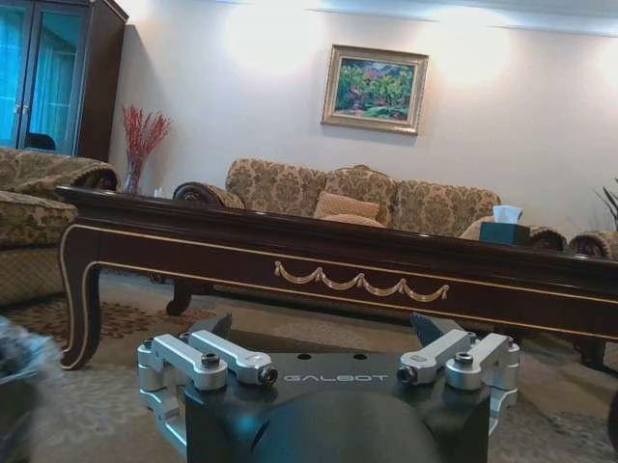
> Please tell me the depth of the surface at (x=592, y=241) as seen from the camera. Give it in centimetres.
roughly 188.2 centimetres
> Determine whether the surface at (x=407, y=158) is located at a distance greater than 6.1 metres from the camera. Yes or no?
no
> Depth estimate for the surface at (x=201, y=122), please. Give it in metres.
roughly 3.210 metres
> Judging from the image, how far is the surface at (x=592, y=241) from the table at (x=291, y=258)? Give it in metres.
roughly 1.727 metres
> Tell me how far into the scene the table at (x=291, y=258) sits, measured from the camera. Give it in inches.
roughly 39.4 inches
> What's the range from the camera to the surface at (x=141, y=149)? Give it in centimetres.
roughly 310.2 centimetres
